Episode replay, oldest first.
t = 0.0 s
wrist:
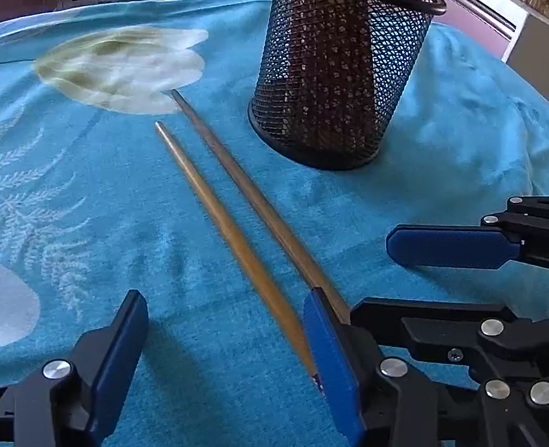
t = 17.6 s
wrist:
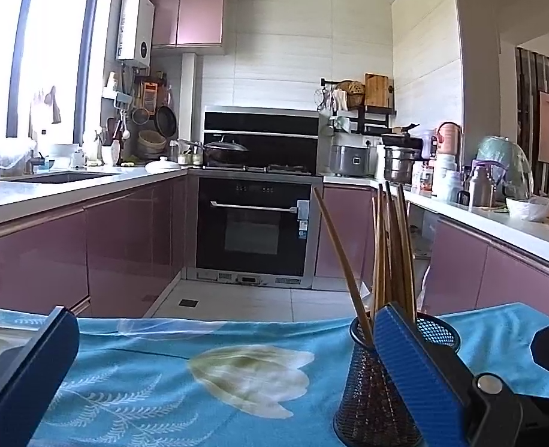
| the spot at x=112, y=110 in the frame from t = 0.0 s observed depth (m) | 0.19 |
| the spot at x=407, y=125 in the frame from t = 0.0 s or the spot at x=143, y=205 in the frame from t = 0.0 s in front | spot at x=143, y=205 in the frame from t = 0.0 s |
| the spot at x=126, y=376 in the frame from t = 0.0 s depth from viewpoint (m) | 0.09 |
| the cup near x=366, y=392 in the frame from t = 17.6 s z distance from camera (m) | 0.25 |
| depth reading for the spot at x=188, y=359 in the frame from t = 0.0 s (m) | 0.12 |
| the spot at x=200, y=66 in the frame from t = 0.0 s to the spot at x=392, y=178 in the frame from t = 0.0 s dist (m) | 0.15 |
